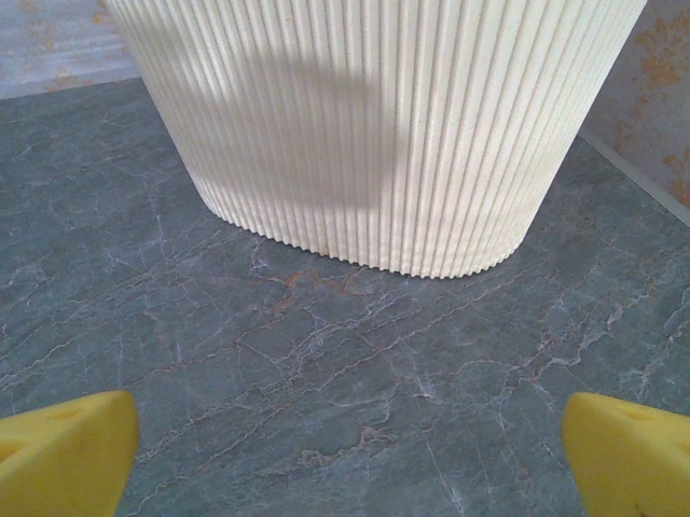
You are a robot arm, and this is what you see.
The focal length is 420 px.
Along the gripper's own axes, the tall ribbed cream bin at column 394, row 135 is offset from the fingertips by 0.015 m right, 0.046 m up and 0.080 m forward.
